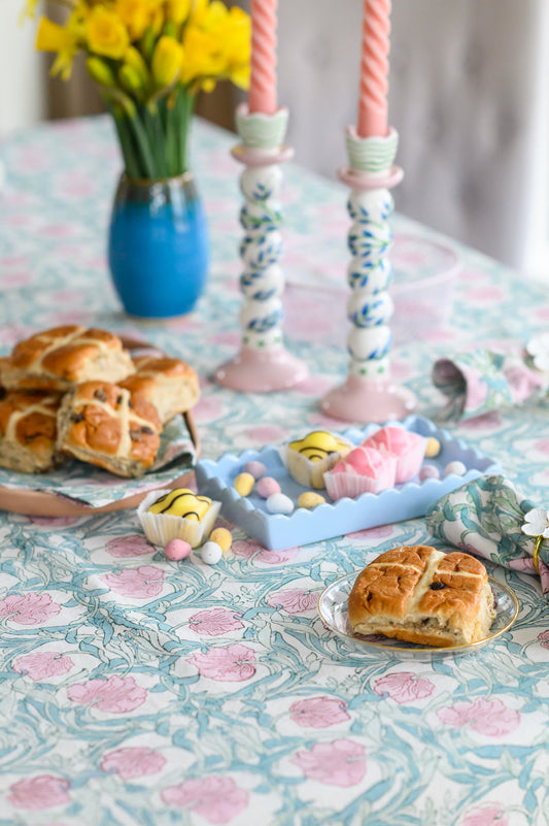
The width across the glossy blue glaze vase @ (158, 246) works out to nine centimetres.
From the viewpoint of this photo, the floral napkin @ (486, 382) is one hundred seventeen centimetres away.
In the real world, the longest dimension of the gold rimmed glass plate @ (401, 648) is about eleven centimetres.
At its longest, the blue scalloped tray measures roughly twenty centimetres.
